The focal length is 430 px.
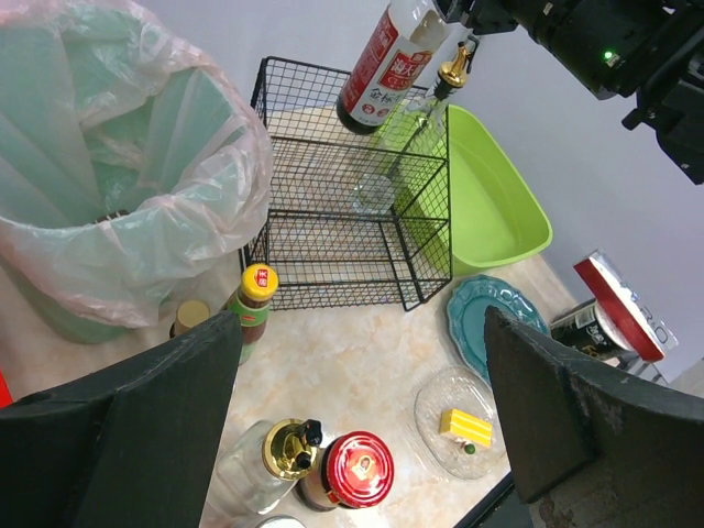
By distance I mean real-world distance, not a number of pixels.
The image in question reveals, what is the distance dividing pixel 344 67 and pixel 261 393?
0.611m

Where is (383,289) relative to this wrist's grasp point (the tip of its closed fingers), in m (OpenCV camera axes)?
(0.039, 0.020, 0.526)

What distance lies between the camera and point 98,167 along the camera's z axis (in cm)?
47.8

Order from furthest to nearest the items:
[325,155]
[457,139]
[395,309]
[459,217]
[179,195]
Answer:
[457,139]
[459,217]
[325,155]
[395,309]
[179,195]

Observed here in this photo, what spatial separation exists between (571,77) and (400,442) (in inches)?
28.13

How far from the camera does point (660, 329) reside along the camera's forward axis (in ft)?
2.184

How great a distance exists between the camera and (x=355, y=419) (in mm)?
557

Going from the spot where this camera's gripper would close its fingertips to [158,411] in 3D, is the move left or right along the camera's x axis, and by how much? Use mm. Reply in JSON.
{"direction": "left", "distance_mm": 43}

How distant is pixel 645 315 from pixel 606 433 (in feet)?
2.366

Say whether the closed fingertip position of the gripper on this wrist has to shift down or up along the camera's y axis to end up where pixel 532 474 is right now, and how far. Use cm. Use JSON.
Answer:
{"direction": "down", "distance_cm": 3.3}

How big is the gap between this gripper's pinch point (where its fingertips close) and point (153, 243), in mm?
221

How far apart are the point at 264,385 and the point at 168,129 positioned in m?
0.314

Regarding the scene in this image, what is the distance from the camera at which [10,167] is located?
350 millimetres

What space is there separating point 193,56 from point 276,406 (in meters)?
0.391

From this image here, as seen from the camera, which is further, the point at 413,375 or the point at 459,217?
the point at 459,217

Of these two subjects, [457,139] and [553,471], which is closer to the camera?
[553,471]

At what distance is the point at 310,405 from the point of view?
0.544 meters

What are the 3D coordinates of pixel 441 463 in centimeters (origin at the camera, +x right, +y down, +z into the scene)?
(11.2, 26.6, 57.3)

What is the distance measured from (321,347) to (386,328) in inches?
4.31

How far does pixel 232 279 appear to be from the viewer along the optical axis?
1.924 feet

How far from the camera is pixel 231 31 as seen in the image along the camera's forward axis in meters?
0.622

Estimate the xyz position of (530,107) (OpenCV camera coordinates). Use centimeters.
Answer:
(35.5, -32.3, 87.7)

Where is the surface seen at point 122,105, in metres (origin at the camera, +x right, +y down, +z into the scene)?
(-0.236, -0.160, 0.426)

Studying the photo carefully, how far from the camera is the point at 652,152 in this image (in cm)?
73.0

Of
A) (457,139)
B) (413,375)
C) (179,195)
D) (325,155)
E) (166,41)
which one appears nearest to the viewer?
(179,195)

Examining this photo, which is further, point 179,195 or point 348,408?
point 348,408

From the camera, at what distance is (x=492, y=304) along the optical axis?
2.439 feet
